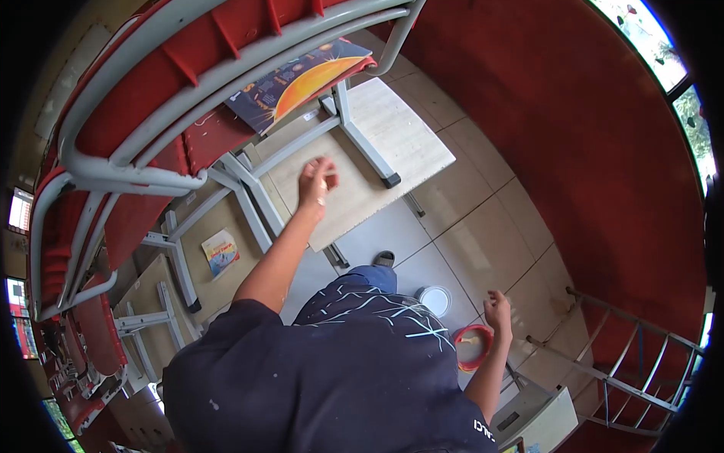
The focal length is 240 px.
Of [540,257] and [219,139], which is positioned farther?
[540,257]

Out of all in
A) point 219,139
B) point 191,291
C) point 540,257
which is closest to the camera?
point 219,139

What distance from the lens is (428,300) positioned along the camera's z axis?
3.772ft

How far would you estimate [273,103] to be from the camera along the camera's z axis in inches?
15.41

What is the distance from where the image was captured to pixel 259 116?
38.6 cm

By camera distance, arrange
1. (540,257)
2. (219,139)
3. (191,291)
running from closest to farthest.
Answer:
1. (219,139)
2. (191,291)
3. (540,257)

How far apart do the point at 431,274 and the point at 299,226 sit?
1.138m

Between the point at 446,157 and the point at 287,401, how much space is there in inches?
33.43

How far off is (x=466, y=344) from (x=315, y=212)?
1.248 metres

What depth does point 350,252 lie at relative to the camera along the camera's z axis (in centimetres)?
138.5

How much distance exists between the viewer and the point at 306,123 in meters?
0.839

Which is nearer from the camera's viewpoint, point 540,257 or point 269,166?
point 269,166

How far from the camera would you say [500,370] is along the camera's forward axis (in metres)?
0.372

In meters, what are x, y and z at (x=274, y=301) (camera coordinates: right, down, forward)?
(-0.156, 0.132, 0.380)

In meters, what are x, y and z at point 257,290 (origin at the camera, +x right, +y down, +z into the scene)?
(-0.181, 0.109, 0.368)

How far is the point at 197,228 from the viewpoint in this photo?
765 mm

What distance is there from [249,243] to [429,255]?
1.033 m

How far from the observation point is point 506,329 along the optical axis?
0.443 meters

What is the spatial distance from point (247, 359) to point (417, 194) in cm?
279.0

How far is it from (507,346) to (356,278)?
412 mm

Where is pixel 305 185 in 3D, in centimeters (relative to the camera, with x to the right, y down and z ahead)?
(-10.7, -7.8, 43.4)

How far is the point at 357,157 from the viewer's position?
2.608ft
